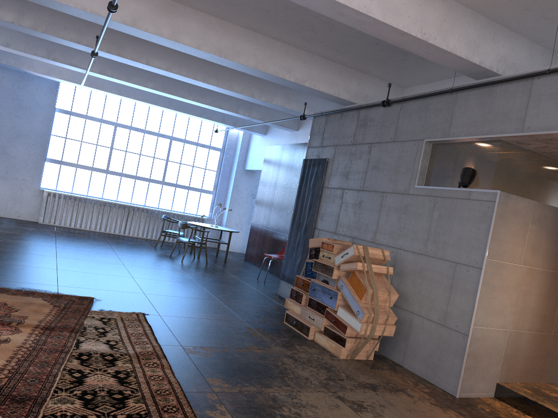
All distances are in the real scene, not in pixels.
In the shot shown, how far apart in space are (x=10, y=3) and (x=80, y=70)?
244cm

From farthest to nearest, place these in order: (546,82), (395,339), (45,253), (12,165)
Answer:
(12,165)
(45,253)
(395,339)
(546,82)

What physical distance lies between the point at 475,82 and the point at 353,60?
241 cm

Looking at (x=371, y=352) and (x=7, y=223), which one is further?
(x=7, y=223)

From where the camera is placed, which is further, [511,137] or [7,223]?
[7,223]

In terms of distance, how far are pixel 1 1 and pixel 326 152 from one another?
5334mm

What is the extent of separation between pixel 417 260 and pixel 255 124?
248 inches

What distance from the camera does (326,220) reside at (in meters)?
7.73

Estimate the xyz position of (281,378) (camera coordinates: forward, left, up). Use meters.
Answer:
(4.45, 0.17, -1.47)

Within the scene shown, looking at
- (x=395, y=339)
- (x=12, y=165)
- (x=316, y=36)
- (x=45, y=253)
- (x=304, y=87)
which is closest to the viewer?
(x=395, y=339)

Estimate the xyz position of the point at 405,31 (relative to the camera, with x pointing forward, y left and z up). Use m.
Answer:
(4.71, -1.03, 1.84)

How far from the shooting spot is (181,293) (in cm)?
729

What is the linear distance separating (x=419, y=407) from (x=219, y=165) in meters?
11.3

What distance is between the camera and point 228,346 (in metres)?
5.11

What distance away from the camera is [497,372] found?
16.8 feet

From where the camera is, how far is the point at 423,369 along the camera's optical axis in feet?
17.6

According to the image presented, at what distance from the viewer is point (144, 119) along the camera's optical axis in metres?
13.5

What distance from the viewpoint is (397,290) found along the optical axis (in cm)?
596

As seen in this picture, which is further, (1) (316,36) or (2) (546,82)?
(1) (316,36)

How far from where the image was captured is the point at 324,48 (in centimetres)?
704

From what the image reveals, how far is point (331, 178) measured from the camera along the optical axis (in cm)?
782

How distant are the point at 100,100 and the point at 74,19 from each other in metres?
5.76

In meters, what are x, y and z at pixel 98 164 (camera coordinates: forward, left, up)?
(13.09, 5.46, 1.49)
